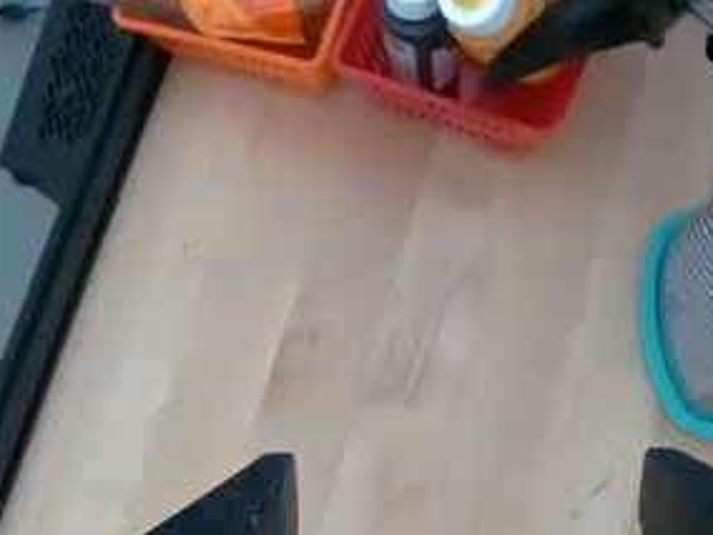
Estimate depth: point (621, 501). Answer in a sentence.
Point (621, 501) sits 370 millimeters from the camera.
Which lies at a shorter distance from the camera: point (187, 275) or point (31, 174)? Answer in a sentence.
Comparing how far point (187, 275) and point (31, 174) are from the camera, the nearer is point (187, 275).
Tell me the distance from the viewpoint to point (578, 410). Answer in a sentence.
The camera sees point (578, 410) at a depth of 385 millimeters.
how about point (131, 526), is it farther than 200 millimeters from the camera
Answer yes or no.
Yes
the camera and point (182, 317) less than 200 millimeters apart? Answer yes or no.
No
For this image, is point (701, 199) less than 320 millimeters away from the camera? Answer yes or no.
No
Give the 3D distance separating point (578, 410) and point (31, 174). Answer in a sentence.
Going straight from point (578, 410) to point (31, 174) covers 592 millimeters.
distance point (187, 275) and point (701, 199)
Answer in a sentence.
Point (187, 275) and point (701, 199) are 266 millimeters apart.
